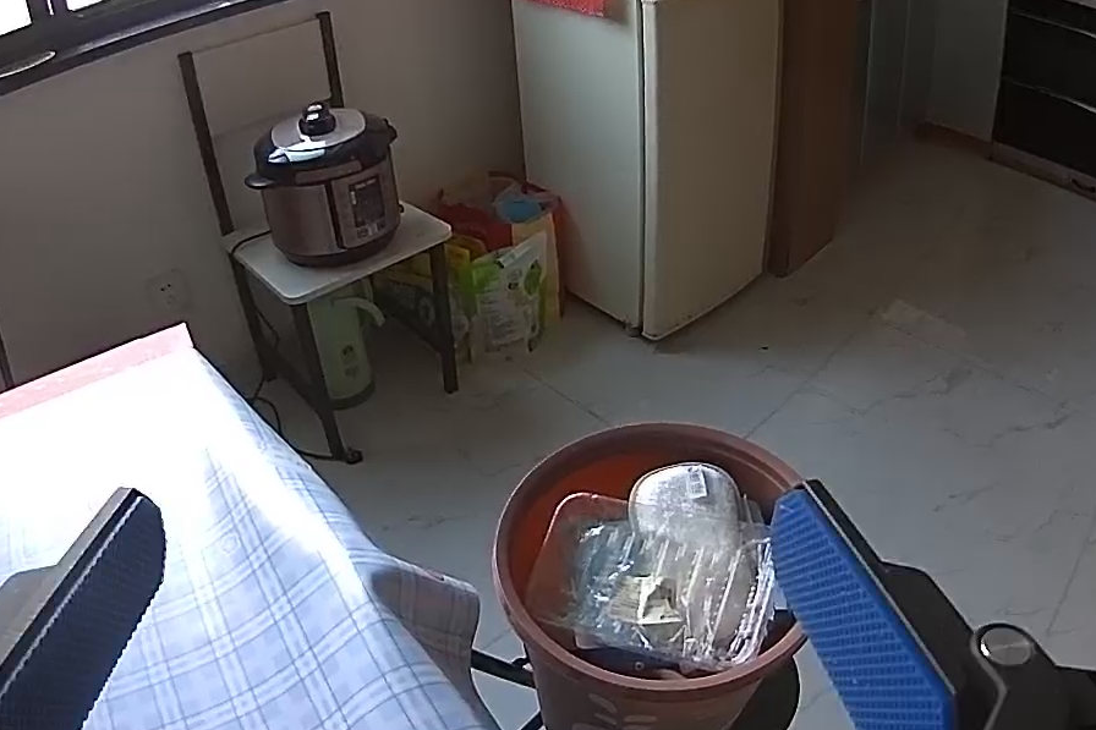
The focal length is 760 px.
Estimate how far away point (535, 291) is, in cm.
186.2
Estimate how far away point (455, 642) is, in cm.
48.5
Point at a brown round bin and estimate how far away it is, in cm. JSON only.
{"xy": [637, 706], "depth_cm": 44.5}
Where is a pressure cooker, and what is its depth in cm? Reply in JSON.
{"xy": [328, 180], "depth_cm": 137.2}
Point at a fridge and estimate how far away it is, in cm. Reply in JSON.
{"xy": [661, 37], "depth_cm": 143.6}
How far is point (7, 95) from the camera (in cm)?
127.3
